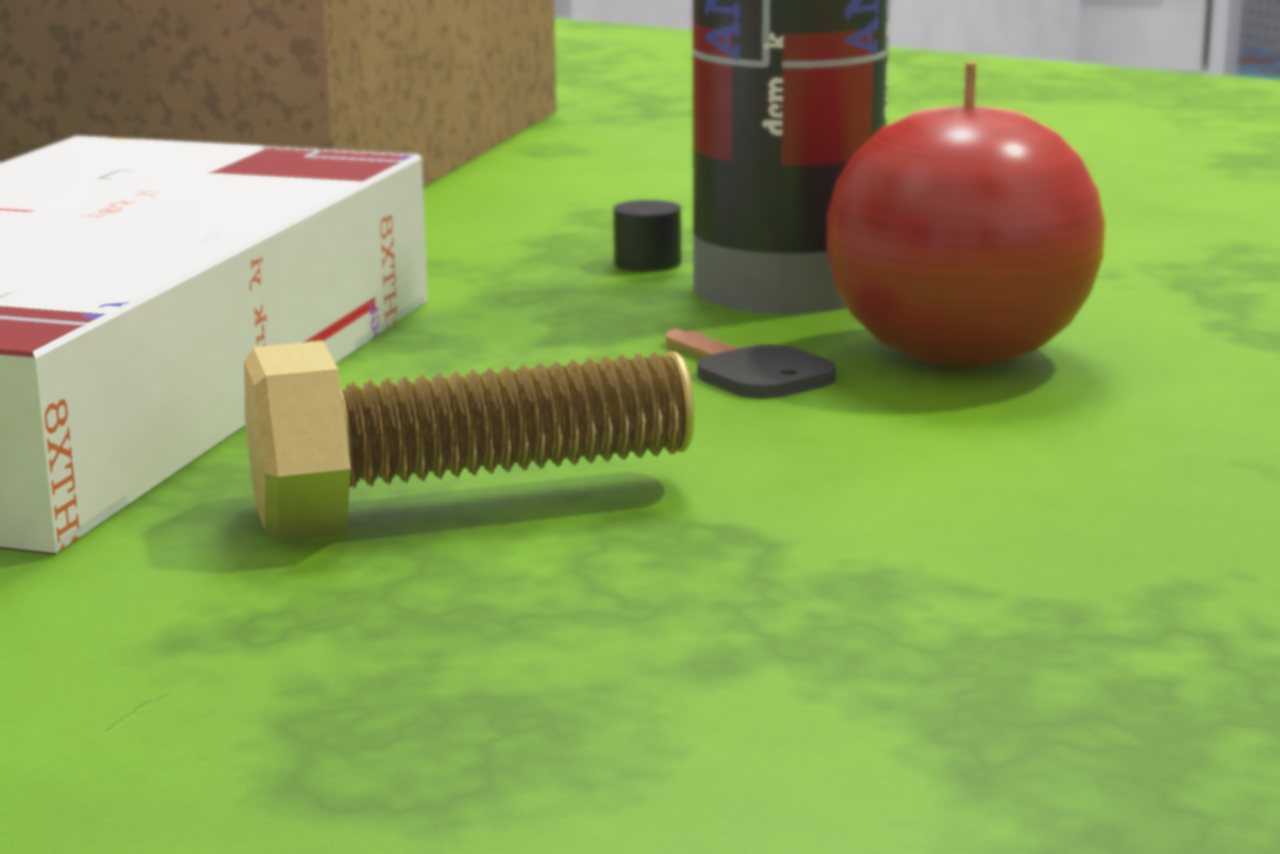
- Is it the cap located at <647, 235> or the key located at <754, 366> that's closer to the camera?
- The key
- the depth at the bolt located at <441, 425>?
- Around 39.1 cm
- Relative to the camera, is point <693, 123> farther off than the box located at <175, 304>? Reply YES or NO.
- YES
